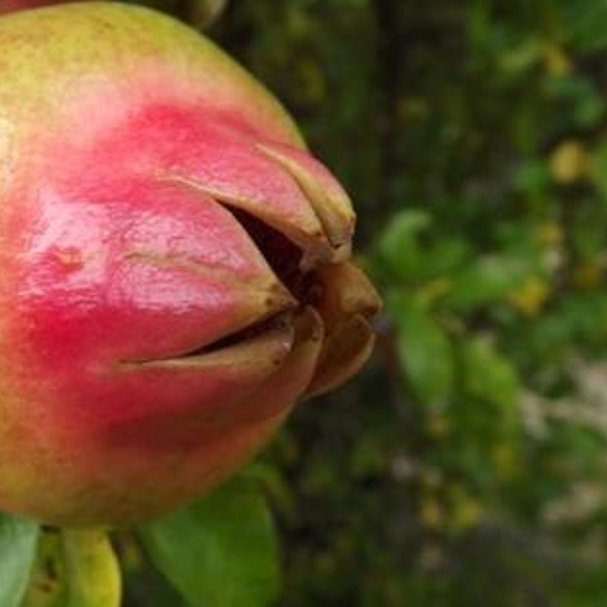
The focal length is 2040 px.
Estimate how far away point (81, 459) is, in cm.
44.3
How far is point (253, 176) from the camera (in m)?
0.432
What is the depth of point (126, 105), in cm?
45.0
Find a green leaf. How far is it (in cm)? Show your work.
Location: (424, 353)
Edge pixels: (407, 301), (442, 405)
Size in the image = √((442 - 407)² + (405 - 301)²) = 110 px
True size ≈ 4.0 cm
Distance = focal length · true size / size in the image = 2040 · 4.0 / 110 = 74.2 cm
